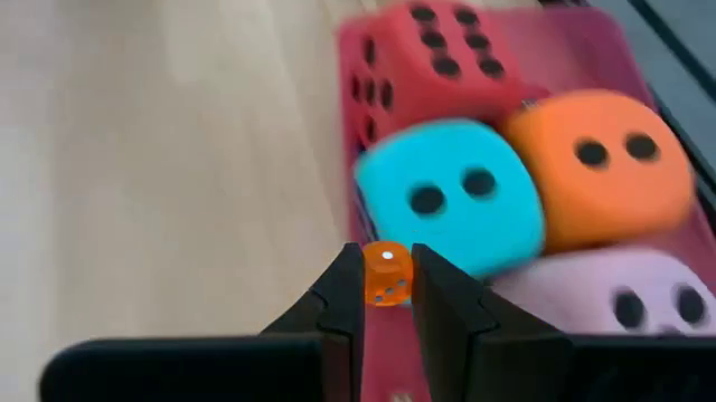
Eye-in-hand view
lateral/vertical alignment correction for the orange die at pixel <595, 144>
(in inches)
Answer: right 4.4 inches, then up 0.7 inches
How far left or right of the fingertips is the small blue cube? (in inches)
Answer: right 1.2 inches
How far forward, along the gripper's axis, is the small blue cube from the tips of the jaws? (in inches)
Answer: ~2.8 inches
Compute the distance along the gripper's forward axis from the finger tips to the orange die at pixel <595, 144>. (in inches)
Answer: ~3.4 inches
